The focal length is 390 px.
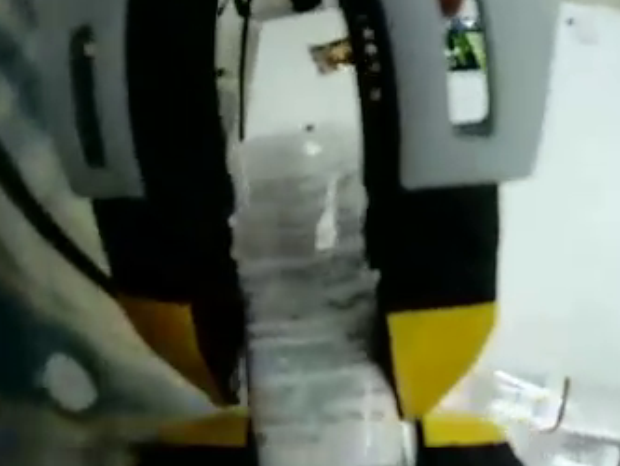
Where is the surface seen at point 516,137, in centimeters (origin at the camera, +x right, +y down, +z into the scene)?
(3.1, -1.5, 5.2)

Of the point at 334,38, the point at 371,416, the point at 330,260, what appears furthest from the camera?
the point at 334,38

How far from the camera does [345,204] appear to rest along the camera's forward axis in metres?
0.112

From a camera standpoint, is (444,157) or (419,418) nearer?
(444,157)

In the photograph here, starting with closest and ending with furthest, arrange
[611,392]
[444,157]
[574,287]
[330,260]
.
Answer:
[444,157], [330,260], [611,392], [574,287]

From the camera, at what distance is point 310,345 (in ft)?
0.292

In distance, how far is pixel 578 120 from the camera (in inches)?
10.46

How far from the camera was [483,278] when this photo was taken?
0.063 meters

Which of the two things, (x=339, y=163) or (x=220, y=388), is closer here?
(x=220, y=388)

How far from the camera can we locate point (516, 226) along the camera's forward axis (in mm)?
228

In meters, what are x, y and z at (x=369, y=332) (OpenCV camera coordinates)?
(0.014, 0.023, 0.088)

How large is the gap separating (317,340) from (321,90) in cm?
28.6

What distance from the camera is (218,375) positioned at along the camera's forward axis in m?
0.095

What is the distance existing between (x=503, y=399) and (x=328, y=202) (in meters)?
0.132

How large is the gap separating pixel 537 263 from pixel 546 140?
0.113 meters

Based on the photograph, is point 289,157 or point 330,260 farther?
point 289,157

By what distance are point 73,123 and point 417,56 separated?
2.55 inches

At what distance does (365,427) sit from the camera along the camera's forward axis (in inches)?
2.99

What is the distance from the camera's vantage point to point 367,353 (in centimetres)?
8.5

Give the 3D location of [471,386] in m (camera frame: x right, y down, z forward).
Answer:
(0.086, 0.083, 0.184)

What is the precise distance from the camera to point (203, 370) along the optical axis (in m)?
0.090

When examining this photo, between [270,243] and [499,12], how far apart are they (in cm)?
8.4

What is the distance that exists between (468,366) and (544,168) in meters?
0.237
